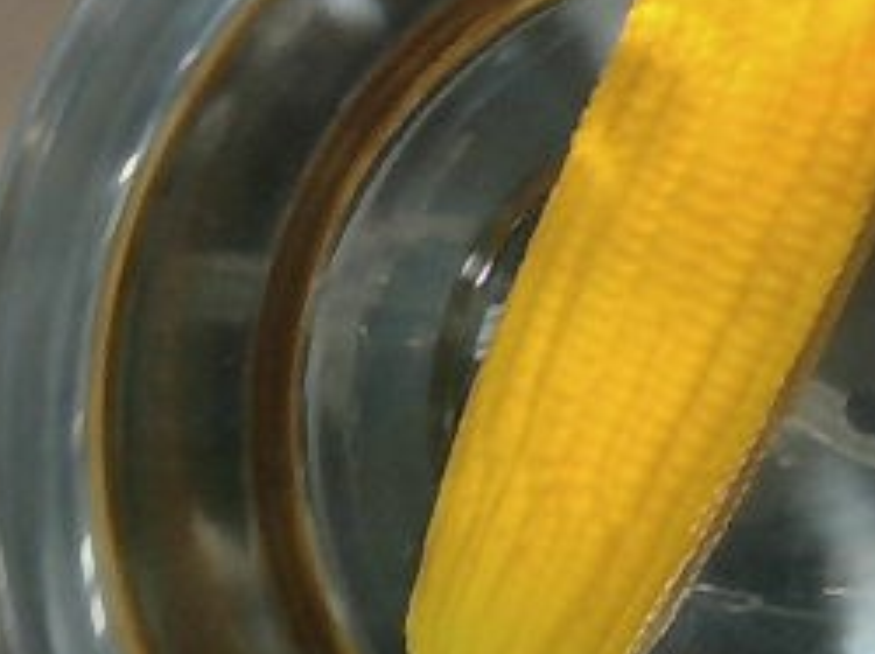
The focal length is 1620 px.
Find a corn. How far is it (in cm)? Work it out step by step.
Pixel: (747, 138)
Opposite edges: (510, 302), (769, 418)
Span in the image = √((769 - 510)² + (418 - 302)²) = 284 px
Physical span ≈ 4.7 cm
Depth = focal length · physical span / span in the image = 1620 · 4.7 / 284 = 26.8 cm
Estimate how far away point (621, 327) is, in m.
0.261
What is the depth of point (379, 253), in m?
0.322
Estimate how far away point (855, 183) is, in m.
0.261
